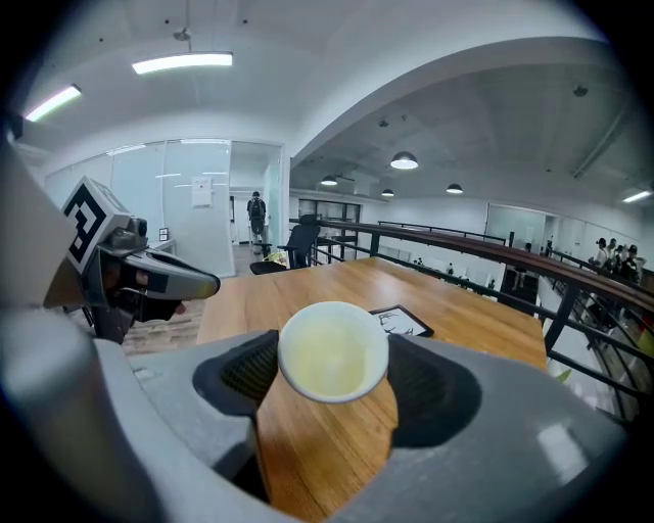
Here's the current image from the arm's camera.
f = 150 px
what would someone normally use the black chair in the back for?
it's normally used for sitting on.
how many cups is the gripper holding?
the gripper is holding one cup.
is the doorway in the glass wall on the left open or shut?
it's open
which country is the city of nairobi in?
nairobi is in kenya.
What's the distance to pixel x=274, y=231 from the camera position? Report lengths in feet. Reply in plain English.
The range from the camera to pixel x=274, y=231 is 10.3 feet.
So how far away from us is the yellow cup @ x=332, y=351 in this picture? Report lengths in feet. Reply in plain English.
Along the camera's viewing axis, the yellow cup @ x=332, y=351 is 0.3 feet out.
